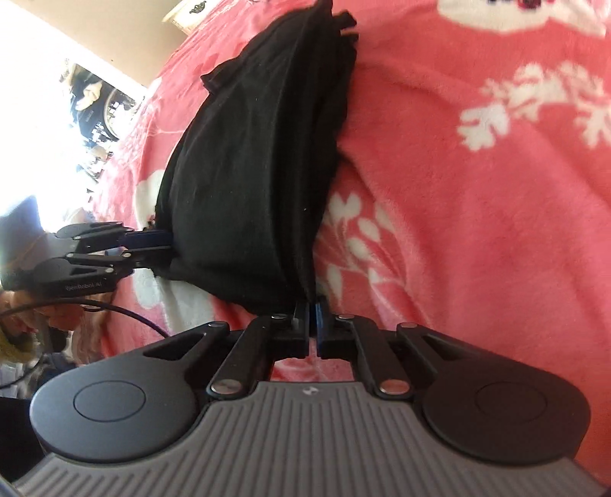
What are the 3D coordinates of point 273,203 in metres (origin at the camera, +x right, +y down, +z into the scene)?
(-0.021, -0.021, 0.159)

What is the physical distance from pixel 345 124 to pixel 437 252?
0.111 metres

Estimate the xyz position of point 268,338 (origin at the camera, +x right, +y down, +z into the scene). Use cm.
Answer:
(-1.3, 3.0, 8.5)

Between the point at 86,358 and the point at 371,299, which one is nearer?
the point at 371,299

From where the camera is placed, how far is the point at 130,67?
1.151m

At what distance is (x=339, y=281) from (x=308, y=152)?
0.259 ft

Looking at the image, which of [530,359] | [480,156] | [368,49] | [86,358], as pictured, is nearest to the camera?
[530,359]

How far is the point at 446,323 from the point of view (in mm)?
125

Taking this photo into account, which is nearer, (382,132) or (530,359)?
(530,359)

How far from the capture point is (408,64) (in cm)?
18.4

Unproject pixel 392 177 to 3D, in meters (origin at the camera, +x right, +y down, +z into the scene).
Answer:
(0.049, -0.039, 0.165)

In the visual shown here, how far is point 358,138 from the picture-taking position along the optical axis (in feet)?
0.602

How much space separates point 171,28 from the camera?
1193 millimetres

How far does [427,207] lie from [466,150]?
0.149 ft

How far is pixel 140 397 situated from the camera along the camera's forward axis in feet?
0.159

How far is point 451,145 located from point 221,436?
178 mm

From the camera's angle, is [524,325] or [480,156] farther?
[480,156]

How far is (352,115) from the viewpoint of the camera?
19.2cm

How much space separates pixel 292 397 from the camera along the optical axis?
5.5 centimetres

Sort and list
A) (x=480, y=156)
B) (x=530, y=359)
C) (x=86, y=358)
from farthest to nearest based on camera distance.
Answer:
(x=86, y=358)
(x=480, y=156)
(x=530, y=359)

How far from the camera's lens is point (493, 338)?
10.8 centimetres

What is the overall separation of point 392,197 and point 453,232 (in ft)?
0.139

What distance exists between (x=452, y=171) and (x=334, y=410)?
0.475 feet
